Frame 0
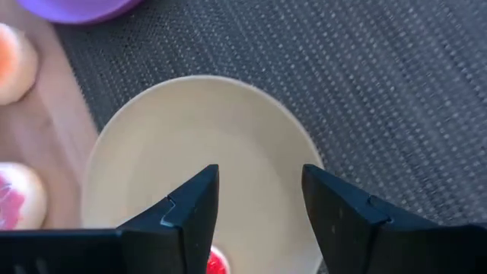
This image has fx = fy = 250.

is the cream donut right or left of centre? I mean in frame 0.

left

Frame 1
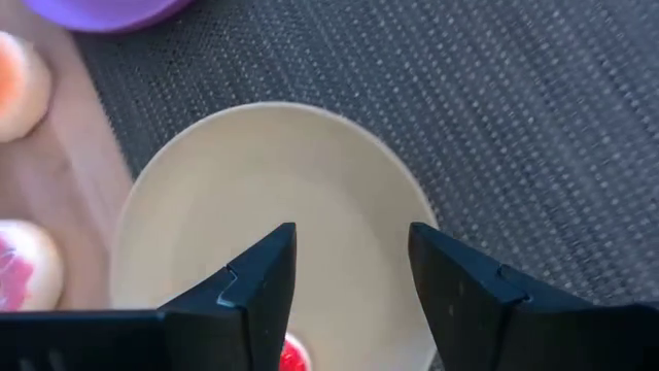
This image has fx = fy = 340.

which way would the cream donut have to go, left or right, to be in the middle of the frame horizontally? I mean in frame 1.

right

